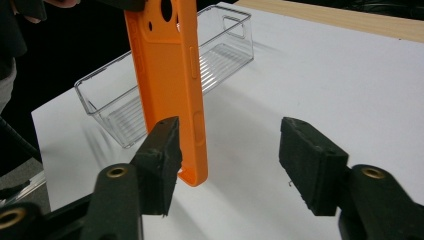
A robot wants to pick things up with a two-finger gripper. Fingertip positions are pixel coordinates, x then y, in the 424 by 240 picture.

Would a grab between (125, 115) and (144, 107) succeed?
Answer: No

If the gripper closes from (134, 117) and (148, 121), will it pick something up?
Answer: No

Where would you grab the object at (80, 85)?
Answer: [[82, 122], [108, 101]]

